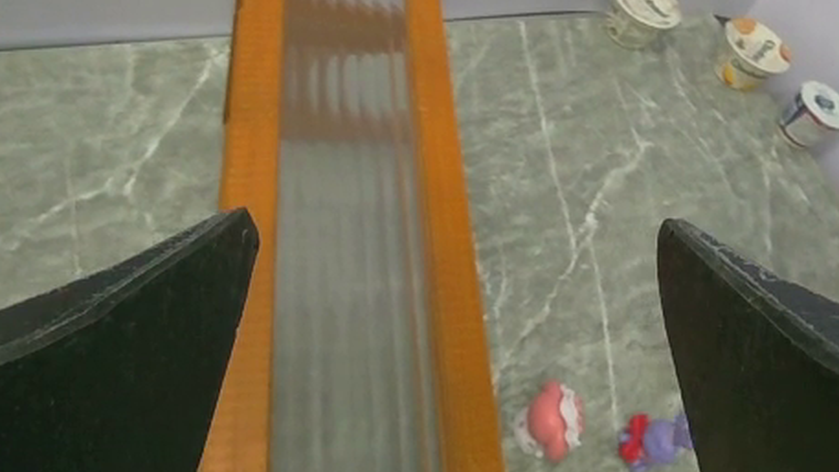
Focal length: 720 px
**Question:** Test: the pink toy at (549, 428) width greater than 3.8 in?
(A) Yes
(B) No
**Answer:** B

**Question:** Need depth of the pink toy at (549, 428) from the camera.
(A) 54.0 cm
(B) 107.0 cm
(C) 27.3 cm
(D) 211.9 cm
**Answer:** A

